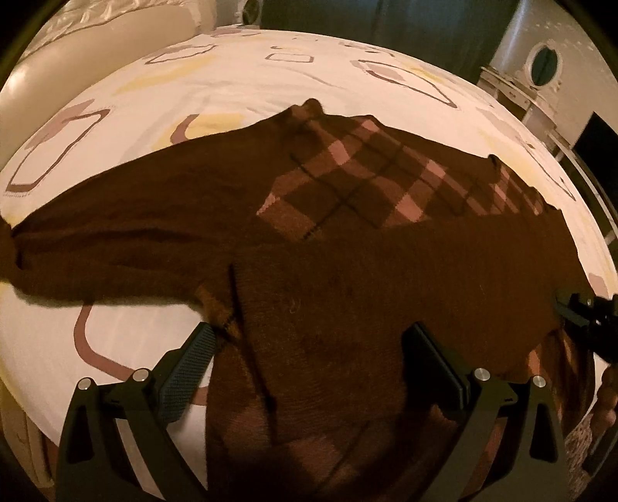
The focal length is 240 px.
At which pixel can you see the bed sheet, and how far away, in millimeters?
(240,85), 254 millimeters

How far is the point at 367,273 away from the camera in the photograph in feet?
0.369

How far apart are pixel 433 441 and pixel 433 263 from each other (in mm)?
96

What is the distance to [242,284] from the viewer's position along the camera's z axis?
0.323ft

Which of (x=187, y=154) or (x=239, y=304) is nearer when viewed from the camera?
(x=239, y=304)

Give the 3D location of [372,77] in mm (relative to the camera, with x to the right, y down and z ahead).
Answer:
(120, -361, 357)

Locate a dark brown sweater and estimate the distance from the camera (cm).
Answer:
(317, 232), 12.3 cm

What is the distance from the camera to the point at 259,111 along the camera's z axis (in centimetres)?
20.9

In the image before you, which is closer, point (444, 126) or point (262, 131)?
point (262, 131)

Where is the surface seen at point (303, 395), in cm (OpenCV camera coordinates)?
(-0.3, 5.3, 7.9)

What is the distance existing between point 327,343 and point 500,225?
0.187 m

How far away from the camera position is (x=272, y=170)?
14.7 cm

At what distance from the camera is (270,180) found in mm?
141

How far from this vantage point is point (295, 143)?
0.163 m

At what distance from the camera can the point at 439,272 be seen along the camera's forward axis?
0.121 meters

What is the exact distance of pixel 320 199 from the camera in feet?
0.451

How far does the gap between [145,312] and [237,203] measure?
79mm

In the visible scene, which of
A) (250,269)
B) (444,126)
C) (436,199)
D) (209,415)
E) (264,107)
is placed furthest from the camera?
(444,126)

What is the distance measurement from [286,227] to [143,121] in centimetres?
25.1

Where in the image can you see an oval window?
[541, 66]
